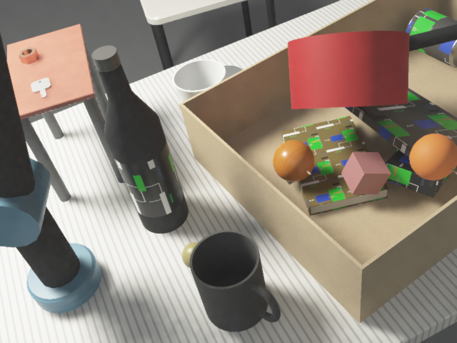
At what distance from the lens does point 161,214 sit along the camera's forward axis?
2.562 feet

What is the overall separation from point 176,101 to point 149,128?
36.4 centimetres

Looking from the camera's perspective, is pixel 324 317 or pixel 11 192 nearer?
pixel 11 192

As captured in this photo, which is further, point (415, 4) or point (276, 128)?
point (415, 4)

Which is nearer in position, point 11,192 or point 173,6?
point 11,192

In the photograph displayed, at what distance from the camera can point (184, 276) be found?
0.751 metres

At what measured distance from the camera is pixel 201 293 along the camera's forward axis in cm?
64.4

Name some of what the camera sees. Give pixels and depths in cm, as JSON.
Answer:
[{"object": "key", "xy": [41, 86], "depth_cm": 78.3}, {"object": "pot", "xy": [355, 67], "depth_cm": 68.5}]

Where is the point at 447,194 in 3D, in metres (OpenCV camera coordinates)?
(0.320, 0.034, 0.776)

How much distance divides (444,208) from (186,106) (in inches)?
16.27

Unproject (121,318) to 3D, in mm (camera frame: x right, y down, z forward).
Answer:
(-146, 199, 720)

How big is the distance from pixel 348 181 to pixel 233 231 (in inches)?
8.19

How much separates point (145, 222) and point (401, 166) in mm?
386

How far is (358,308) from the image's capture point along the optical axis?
0.642 metres

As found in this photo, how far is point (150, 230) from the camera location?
2.672ft

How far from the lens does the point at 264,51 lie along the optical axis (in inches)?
43.70

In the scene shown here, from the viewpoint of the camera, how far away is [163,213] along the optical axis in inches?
30.69

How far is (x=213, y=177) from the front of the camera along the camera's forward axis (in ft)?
2.880
